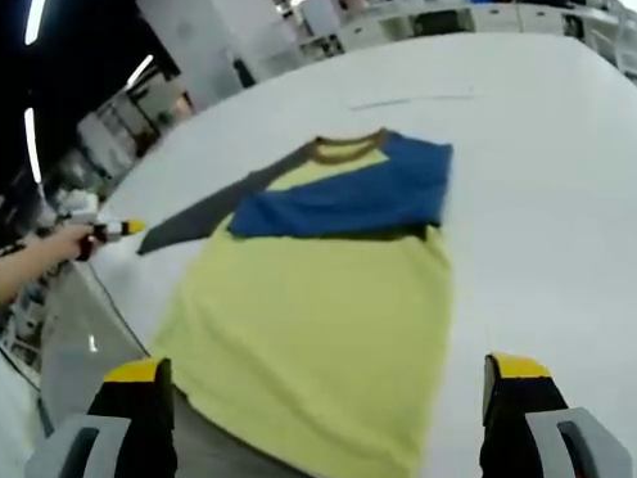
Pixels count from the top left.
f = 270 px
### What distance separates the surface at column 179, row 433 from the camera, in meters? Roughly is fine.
0.24 meters

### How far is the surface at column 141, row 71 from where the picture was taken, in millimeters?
3711 millimeters

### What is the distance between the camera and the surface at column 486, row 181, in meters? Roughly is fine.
0.26 meters

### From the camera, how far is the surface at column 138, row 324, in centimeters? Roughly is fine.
38 centimeters

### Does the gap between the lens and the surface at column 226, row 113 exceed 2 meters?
no

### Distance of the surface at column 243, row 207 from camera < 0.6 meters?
yes

